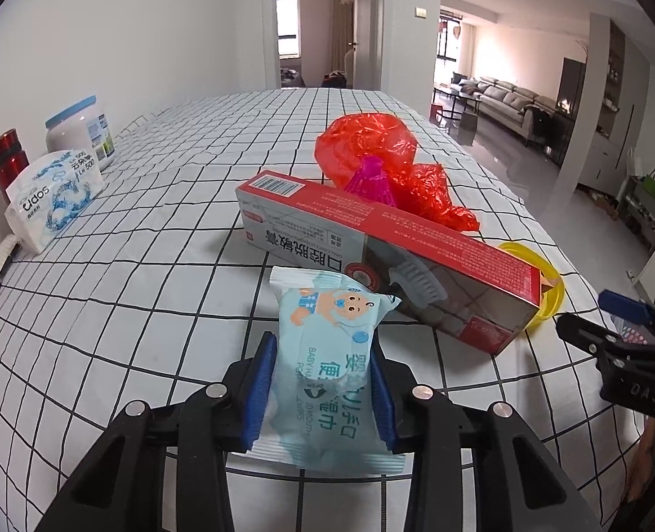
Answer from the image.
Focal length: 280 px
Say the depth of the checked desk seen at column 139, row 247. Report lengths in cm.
22.1 cm.
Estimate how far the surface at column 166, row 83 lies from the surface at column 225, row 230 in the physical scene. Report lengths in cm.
104.4 cm.
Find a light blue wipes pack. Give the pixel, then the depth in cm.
column 332, row 350, 10.5 cm
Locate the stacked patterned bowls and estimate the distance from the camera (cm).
I can't spot any stacked patterned bowls.
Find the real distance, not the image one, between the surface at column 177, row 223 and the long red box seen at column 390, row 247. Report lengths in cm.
21.3 cm.
